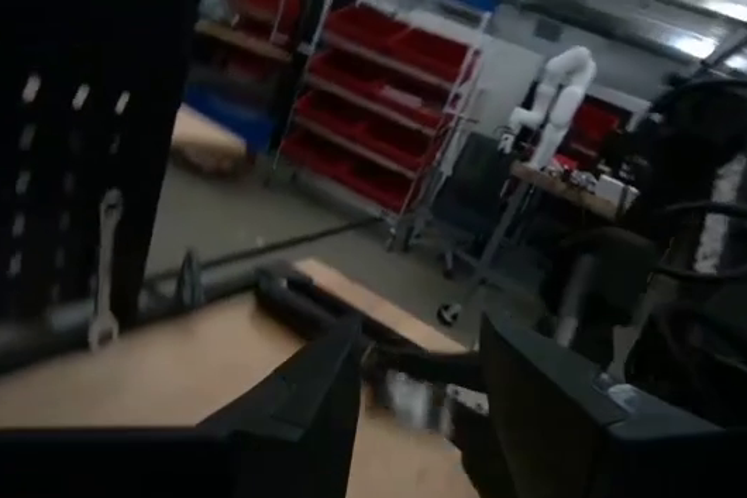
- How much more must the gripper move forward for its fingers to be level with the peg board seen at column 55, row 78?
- Around 22.5 centimeters
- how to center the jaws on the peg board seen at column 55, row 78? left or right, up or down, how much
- Left 22.6 centimeters; up 6.5 centimeters
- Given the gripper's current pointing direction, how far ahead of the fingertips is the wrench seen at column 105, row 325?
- Around 26.6 centimeters
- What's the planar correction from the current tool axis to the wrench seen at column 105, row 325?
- Left 25.8 centimeters; down 14.1 centimeters
